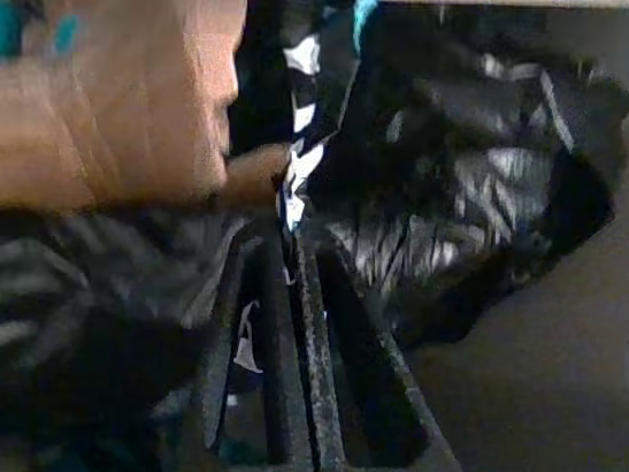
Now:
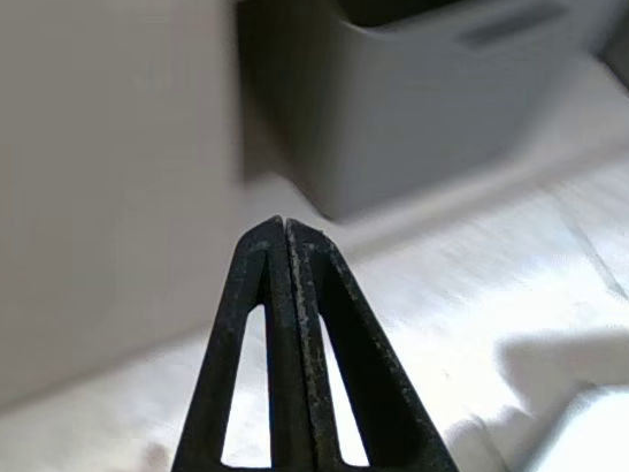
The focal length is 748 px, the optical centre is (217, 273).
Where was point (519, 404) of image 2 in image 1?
out of view
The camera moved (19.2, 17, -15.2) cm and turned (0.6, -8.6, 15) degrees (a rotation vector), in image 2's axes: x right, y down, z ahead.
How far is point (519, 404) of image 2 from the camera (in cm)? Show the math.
Same point in image 1: out of view, so can't triangulate
Estimated depth ≈ 69.9 cm
